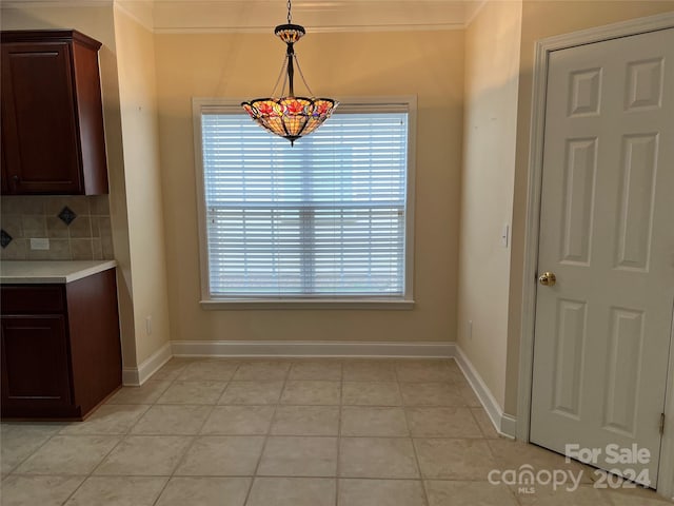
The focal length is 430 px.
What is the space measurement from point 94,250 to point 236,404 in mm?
1508

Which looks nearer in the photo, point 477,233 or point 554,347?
point 554,347

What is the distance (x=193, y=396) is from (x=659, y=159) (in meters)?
3.09

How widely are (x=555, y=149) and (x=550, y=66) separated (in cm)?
42

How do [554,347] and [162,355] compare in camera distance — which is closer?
[554,347]

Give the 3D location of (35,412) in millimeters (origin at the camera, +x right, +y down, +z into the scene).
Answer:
(-1916, 1013, 2750)

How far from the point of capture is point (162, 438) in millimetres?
2578

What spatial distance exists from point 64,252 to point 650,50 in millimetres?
3704

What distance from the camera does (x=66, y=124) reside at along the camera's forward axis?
2775mm

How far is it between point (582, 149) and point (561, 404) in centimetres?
136

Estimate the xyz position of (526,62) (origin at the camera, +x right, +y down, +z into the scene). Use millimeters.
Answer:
(992, -997, 2271)

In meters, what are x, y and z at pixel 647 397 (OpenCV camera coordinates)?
(1.50, 0.70, 2.10)

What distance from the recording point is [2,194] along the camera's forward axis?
2852mm

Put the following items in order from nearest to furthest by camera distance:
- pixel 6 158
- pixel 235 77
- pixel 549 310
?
pixel 549 310 < pixel 6 158 < pixel 235 77

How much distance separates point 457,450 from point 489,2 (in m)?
2.76

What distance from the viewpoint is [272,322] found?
376 cm

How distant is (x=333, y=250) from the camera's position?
3.69m

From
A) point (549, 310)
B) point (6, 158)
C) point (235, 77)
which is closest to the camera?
point (549, 310)

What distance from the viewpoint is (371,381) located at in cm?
332

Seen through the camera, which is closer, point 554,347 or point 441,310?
point 554,347

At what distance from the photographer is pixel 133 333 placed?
3213mm

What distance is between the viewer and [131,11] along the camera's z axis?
3092 millimetres

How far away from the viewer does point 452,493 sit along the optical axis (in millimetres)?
2080
